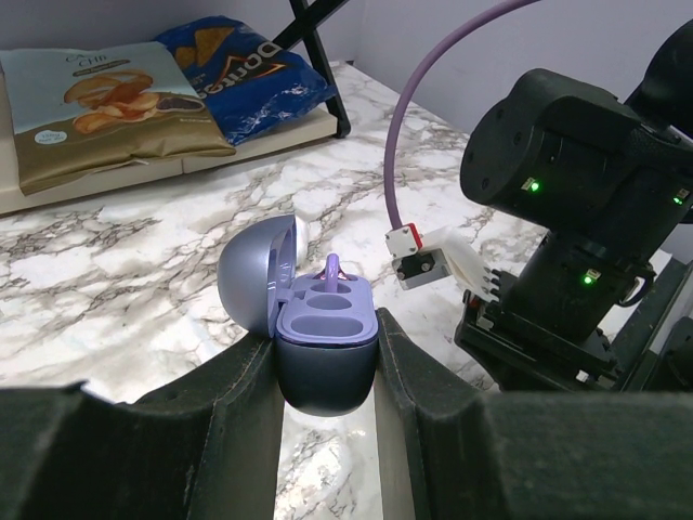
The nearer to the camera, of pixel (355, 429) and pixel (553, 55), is pixel (355, 429).
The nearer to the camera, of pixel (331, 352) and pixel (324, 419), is pixel (331, 352).
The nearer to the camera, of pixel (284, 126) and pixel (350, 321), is pixel (350, 321).
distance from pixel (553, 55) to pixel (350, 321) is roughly 0.71 meters
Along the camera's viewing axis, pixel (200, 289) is 0.37 meters out.
